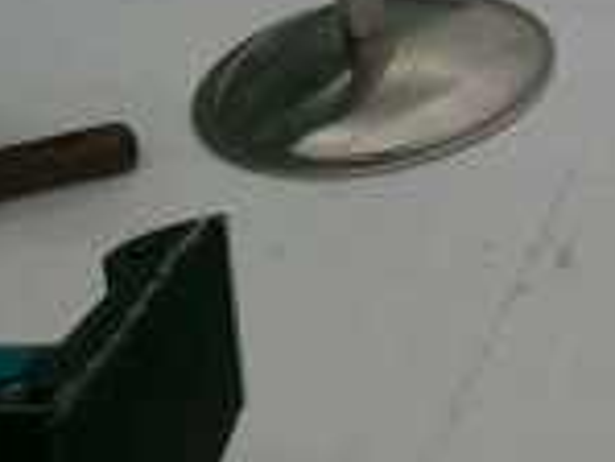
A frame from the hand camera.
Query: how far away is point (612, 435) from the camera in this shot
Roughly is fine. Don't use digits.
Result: two hundred one millimetres
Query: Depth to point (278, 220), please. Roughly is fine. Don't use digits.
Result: three hundred two millimetres
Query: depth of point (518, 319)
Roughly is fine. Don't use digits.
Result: two hundred thirty-eight millimetres
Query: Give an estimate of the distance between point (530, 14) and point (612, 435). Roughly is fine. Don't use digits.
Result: two hundred twenty millimetres
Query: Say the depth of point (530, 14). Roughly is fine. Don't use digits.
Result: three hundred sixty-nine millimetres
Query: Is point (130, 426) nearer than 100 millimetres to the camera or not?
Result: yes
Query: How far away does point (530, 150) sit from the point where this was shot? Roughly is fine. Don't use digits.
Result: two hundred ninety-nine millimetres
